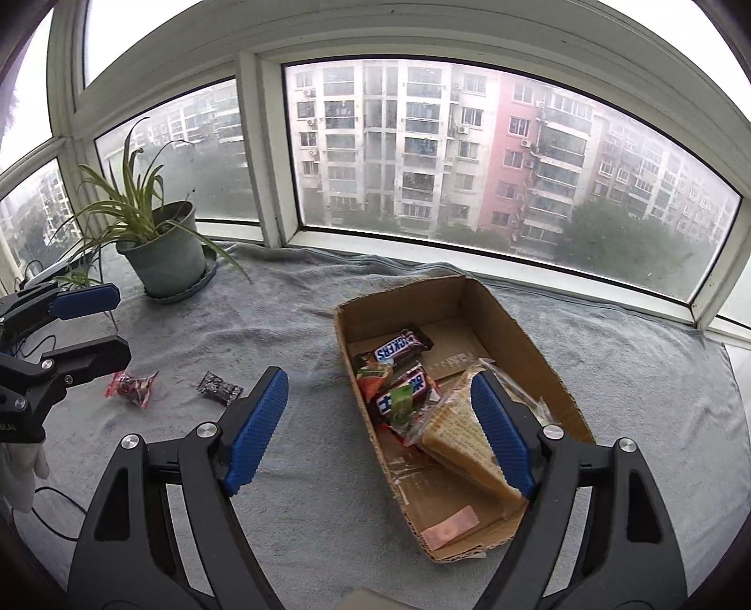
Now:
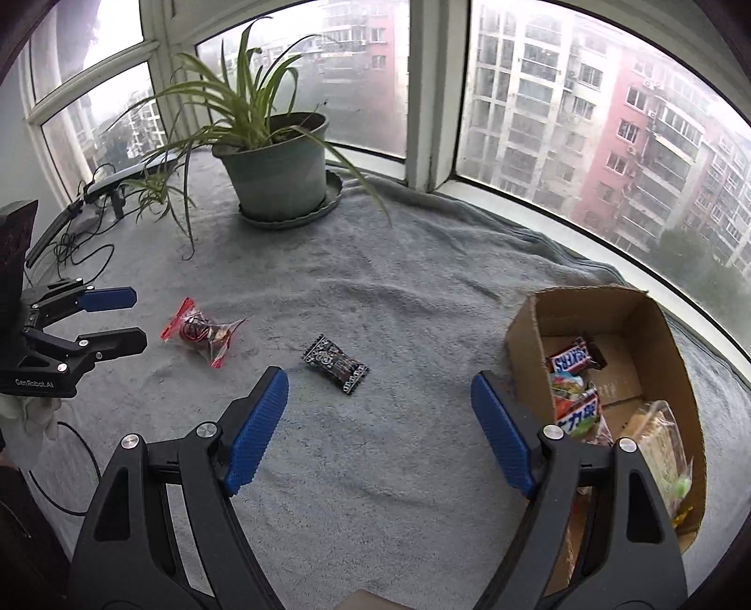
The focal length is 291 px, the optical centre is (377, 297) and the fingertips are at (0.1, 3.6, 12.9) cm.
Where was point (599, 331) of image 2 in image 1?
[432, 320]
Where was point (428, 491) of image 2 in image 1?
[296, 466]
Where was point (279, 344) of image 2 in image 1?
[184, 385]
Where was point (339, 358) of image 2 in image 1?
[221, 384]
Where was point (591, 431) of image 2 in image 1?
[417, 400]
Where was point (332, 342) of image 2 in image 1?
[215, 375]
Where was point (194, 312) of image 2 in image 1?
[124, 374]
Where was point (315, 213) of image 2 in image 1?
[198, 284]
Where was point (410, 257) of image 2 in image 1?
[268, 302]
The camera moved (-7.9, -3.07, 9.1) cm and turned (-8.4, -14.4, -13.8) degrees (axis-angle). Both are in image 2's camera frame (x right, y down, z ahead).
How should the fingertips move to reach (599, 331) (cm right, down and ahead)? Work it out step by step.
Same point in image 1: (432, 320)
Lens distortion: too large to triangulate
Depth ≈ 23.1 cm
Right of the camera ≈ 22.8 cm
Down from the camera ≈ 3.6 cm
Offset = (right, down, depth) - fingertips = (22.8, 3.6, 23.1) - (0.1, 3.6, 12.9) = (22.7, 0.0, 10.2) cm
Is that point where the fingertips would close? no
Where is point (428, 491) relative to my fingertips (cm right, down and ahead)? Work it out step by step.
Same point in image 1: (296, 466)
Lens distortion: too large to triangulate
Depth ≈ 16.5 cm
Right of the camera ≈ 3.6 cm
Down from the camera ≈ 13.4 cm
Offset = (right, down, depth) - fingertips = (3.6, 13.4, 16.5) - (0.1, 3.6, 12.9) = (3.5, 9.8, 3.6) cm
Is that point where the fingertips would close? no
